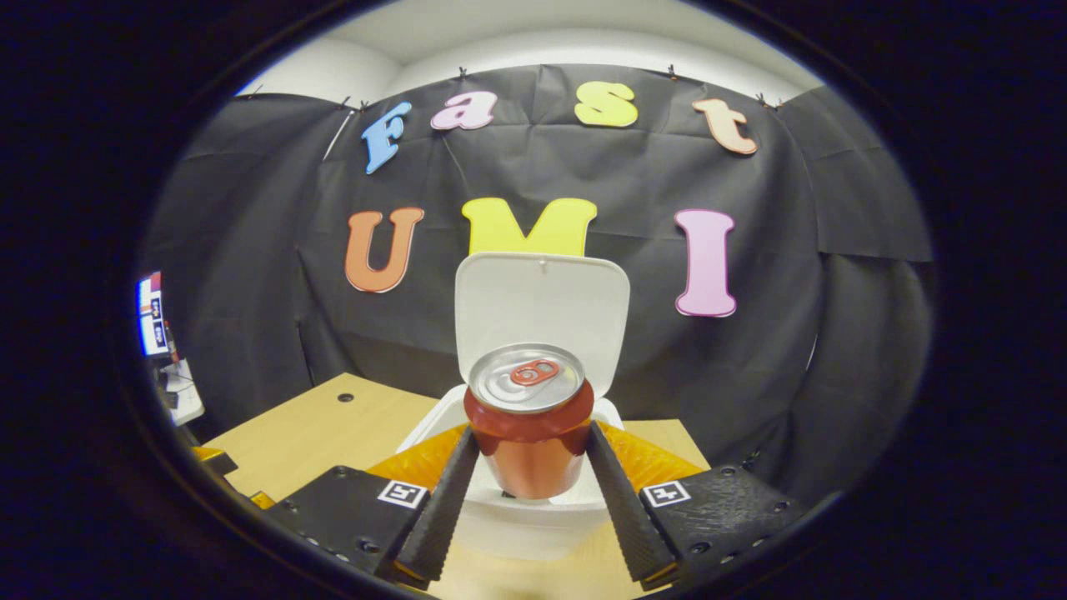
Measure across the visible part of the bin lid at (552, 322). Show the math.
Real size: about 19.0 cm
Edge pixels: (455, 311), (624, 331)
Size in the image = sqrt((624 - 455)^2 + (331 - 311)^2) = 170 px
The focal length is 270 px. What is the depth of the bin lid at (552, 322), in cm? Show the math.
Distance from the camera = focal length * real size / size in the image = 270 * 19.0 / 170 = 30.2 cm
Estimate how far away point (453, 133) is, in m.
0.627
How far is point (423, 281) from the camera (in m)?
0.693
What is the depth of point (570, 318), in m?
0.285
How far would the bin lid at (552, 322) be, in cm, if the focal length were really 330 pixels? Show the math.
Distance from the camera = focal length * real size / size in the image = 330 * 19.0 / 170 = 36.9 cm
